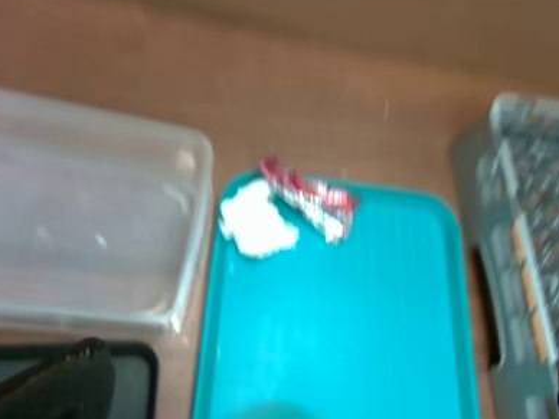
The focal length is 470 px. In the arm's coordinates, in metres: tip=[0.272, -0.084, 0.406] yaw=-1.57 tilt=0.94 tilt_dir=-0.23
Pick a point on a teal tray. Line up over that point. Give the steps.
Teal tray: pixel (339, 360)
Spot straight below the gripper: (205, 406)
Gap right in the picture ≈ 0.135 m
Gap up in the picture ≈ 0.049 m
Picture right, in the arm's axes = (cos(yaw), sin(yaw)) = (cos(-1.57), sin(-1.57)) = (0.001, -1.000)
Picture up, in the arm's axes = (-sin(yaw), cos(yaw)) = (1.000, 0.001)
Move = gap right · picture right + gap up · picture up = 0.135 · (0.001, -1.000) + 0.049 · (1.000, 0.001) = (0.049, -0.135) m
Target = tip + move = (0.272, -0.084) + (0.049, -0.135) = (0.321, -0.219) m
Length of the move = √(0.049² + (-0.135)²) = 0.144 m
Already lined up (within 0.02 m)? 0.144 ≥ 0.02, so no
